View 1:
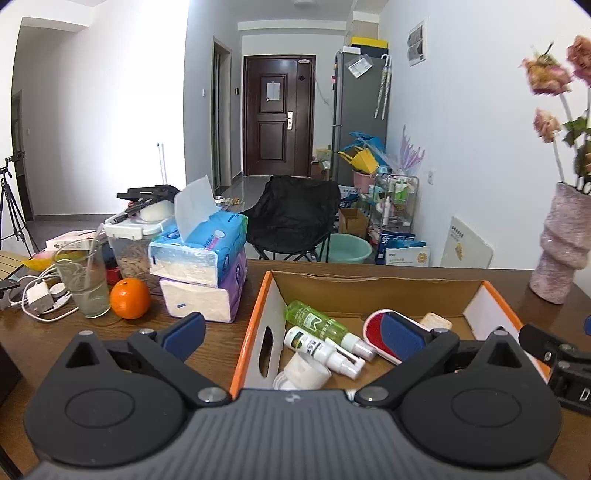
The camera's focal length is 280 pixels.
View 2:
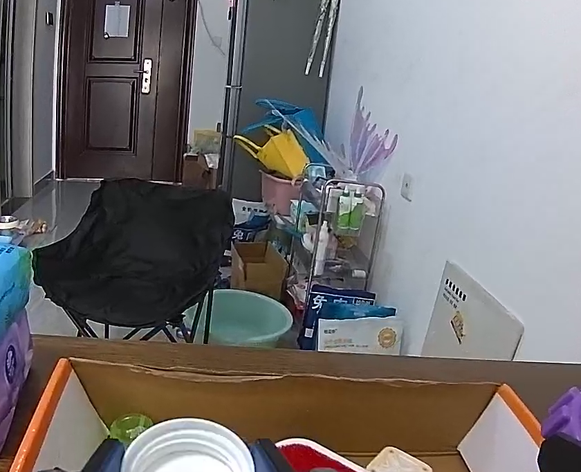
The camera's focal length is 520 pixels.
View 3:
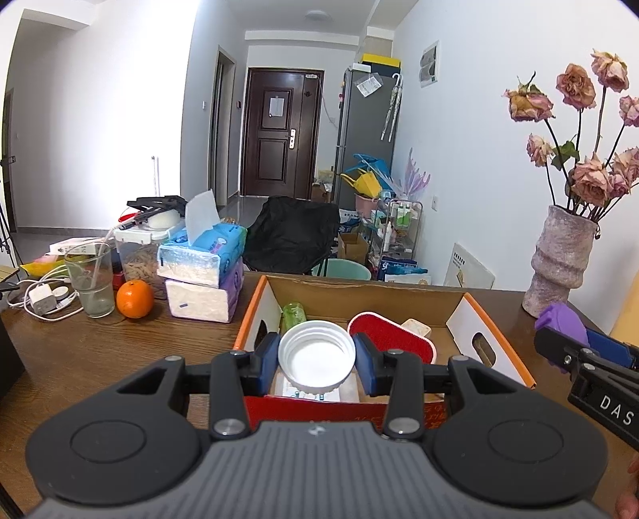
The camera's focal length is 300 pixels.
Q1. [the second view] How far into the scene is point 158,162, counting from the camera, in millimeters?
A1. 4510

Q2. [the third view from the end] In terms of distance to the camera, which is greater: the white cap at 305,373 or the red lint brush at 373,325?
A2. red lint brush

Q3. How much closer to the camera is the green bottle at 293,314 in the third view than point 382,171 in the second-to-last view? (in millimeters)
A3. 1649

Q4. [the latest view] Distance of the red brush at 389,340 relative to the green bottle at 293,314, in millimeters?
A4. 140

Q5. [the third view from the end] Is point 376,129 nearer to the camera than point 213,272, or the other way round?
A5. point 213,272

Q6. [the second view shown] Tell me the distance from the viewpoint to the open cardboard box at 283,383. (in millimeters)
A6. 338

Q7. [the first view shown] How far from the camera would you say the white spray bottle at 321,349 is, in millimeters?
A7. 294

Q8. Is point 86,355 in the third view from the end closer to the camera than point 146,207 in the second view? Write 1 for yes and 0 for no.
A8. 1

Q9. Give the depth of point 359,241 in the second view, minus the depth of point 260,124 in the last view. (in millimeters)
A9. -2194

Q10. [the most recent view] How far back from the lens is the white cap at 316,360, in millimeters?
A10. 139

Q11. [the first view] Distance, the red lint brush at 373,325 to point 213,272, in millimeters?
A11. 207

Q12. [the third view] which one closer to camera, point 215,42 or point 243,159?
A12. point 215,42

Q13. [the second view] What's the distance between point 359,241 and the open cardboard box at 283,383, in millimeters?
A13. 1697

